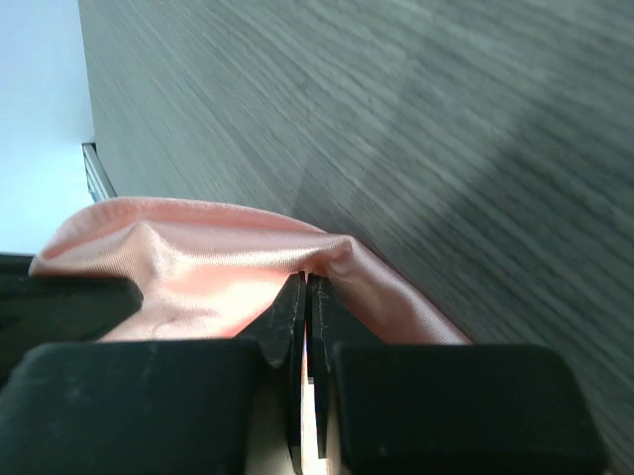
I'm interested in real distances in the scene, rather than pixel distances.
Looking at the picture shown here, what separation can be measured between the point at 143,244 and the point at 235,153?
72 mm

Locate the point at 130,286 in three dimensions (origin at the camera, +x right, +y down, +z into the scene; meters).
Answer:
(-0.067, 0.018, 0.137)

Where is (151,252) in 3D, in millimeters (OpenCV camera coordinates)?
(-58, 5, 134)

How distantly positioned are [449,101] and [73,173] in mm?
618

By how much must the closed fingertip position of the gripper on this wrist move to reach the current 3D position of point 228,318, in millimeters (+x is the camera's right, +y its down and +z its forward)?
(-33, 14, 5)

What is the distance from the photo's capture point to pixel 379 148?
0.115 metres

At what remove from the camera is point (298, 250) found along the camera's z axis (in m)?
0.134

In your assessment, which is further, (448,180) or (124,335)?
(124,335)

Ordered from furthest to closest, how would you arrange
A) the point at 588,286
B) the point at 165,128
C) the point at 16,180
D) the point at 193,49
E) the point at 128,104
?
the point at 16,180 > the point at 128,104 > the point at 165,128 > the point at 193,49 > the point at 588,286

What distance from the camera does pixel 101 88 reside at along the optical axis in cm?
37.1

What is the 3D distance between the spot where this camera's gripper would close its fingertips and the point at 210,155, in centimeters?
10.4

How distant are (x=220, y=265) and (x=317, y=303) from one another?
0.145 ft

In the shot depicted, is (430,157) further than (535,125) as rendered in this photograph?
Yes

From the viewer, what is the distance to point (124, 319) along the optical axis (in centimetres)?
14.0

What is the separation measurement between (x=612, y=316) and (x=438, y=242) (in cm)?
4.2

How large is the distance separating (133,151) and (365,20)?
289mm

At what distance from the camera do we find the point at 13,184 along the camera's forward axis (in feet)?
1.729

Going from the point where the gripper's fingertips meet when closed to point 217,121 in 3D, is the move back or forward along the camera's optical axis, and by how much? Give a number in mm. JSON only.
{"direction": "forward", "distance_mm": 45}

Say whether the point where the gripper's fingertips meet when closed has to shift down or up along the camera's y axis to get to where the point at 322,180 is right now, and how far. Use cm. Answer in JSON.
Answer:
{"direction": "up", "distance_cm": 3.8}

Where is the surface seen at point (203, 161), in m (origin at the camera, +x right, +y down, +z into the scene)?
(-0.066, -0.043, 0.221)

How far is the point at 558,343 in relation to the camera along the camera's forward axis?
8.7cm

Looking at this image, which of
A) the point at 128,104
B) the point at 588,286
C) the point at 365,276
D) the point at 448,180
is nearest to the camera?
the point at 588,286

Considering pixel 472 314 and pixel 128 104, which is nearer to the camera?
pixel 472 314

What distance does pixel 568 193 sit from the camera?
0.078 metres

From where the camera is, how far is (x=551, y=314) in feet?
0.285

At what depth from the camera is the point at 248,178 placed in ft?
0.604

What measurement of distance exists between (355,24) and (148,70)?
7.77 inches
